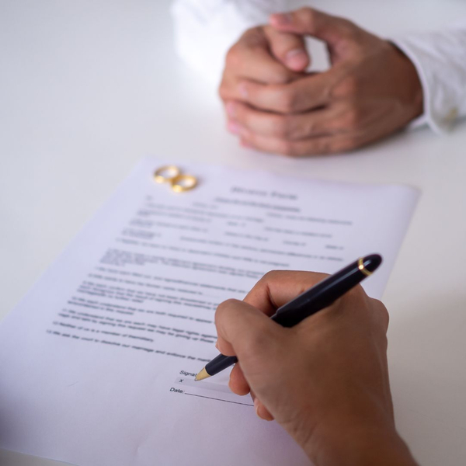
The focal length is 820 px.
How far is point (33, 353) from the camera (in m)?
0.554
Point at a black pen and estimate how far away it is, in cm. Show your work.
Location: (308, 304)
Edges: (196, 378), (380, 255)
Size in the image = √((380 − 196)² + (378 − 255)²) = 221 px
True size ≈ 12.6 cm
Depth = focal length × true size / size in the image = 820 × 12.6 / 221 = 46.8 cm
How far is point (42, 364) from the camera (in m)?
0.546
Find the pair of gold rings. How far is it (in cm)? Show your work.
Location: (175, 179)
Edges: (155, 171), (195, 186)
Size in the image = √((195 − 155)² + (186 − 171)²) = 43 px
True size ≈ 3.6 cm
Depth = focal length × true size / size in the image = 820 × 3.6 / 43 = 68.7 cm
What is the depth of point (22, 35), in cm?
95.5
